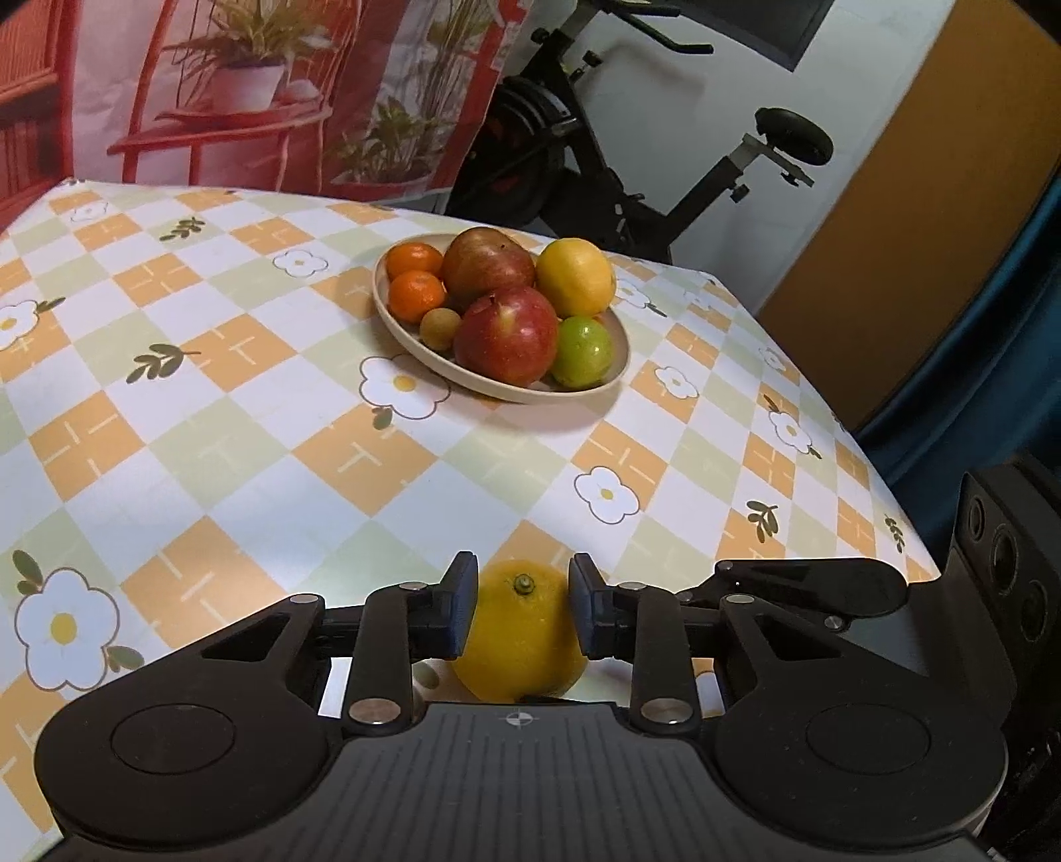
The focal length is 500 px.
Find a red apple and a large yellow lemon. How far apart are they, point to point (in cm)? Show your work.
Red apple: at (506, 336), depth ≈ 27.0 cm
Large yellow lemon: at (576, 276), depth ≈ 31.6 cm
Gap in the image plane ≈ 6.9 cm
Depth gap = 31.6 − 27.0 = 4.6 cm
Straight-line distance = √(gap in the image plane² + depth gap²) = √(6.9² + 4.6²) = 8.3 cm
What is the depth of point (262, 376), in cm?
25.0
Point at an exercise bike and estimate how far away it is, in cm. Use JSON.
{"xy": [514, 178], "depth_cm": 126.3}
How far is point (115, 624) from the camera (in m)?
0.140
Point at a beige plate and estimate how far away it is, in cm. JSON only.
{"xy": [539, 393], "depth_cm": 28.6}
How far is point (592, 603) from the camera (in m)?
0.115
